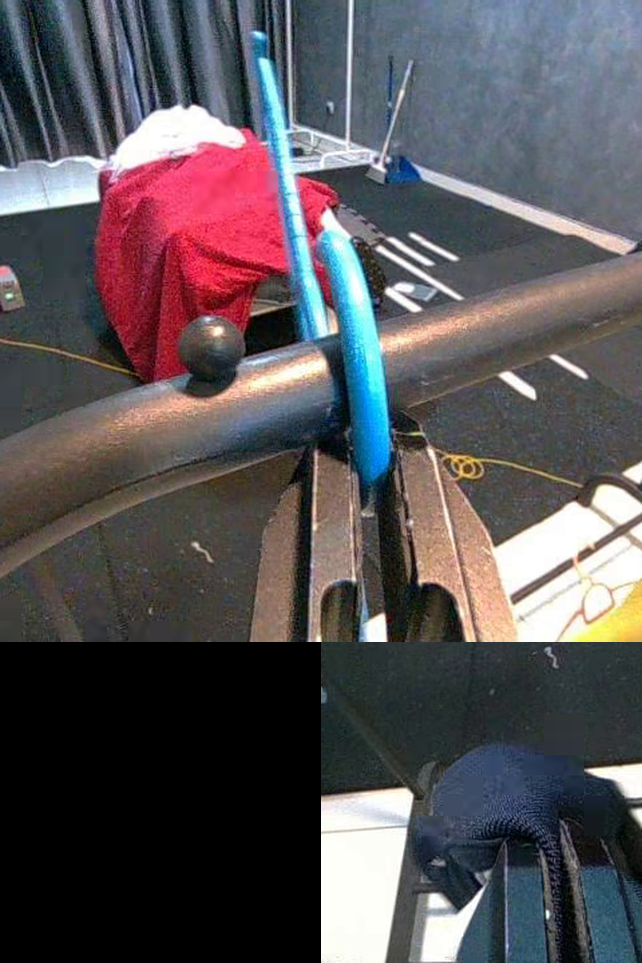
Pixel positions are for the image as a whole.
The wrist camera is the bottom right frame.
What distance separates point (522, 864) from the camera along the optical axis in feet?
0.303

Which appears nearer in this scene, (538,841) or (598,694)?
(538,841)

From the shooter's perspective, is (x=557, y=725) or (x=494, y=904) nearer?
(x=494, y=904)

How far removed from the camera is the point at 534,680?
1.010 m

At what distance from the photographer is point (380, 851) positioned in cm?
94.1

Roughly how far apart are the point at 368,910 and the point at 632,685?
0.624 m

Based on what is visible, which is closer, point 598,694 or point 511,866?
point 511,866

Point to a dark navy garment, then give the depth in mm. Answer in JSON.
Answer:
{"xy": [503, 796], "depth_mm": 119}

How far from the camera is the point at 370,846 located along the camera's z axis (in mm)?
951

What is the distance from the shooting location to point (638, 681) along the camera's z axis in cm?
93.4

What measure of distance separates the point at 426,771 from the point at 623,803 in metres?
0.683

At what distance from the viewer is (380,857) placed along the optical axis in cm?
93.3

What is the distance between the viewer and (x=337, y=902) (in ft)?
3.010

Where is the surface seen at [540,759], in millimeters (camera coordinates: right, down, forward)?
(16, -12, 139)

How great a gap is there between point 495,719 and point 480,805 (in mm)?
887

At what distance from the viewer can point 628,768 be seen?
0.862m

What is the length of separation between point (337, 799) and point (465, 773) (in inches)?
36.37

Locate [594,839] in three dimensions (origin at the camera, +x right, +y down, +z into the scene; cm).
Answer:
(2.2, 0.7, 9.9)
